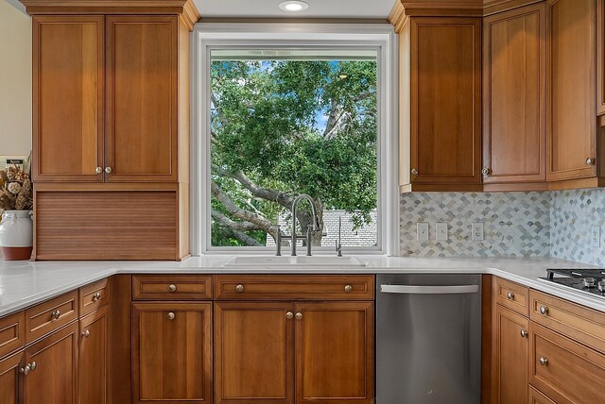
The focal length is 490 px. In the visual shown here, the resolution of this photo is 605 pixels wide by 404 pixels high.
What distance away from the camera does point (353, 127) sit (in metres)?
3.31

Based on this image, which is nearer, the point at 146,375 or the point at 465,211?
the point at 146,375

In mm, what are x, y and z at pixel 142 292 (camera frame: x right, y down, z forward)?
(-849, 478, 2580)

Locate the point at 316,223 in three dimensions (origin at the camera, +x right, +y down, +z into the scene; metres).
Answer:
(0.09, 0.14, 3.13)

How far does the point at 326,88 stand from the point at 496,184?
1269 millimetres

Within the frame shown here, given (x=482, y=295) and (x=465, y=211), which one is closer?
(x=482, y=295)

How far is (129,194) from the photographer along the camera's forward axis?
291cm

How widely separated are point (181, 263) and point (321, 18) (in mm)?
1764

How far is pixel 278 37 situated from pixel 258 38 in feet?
0.44

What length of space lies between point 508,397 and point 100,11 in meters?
3.02

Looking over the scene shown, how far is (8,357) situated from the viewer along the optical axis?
1627 mm

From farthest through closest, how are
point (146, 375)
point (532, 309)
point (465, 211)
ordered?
point (465, 211) > point (146, 375) > point (532, 309)

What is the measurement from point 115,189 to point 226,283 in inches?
34.9

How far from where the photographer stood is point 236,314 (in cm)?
259

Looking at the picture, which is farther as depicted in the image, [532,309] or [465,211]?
[465,211]

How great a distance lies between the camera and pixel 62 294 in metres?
2.04

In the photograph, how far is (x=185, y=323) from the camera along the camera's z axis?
258 cm

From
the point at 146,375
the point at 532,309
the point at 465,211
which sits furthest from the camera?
the point at 465,211

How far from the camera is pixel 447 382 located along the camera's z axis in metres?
2.59

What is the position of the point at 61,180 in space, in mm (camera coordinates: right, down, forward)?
(-1387, -123, 2809)

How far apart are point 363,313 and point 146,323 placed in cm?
115

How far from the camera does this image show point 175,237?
9.55 feet

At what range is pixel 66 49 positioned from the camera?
2.81 m
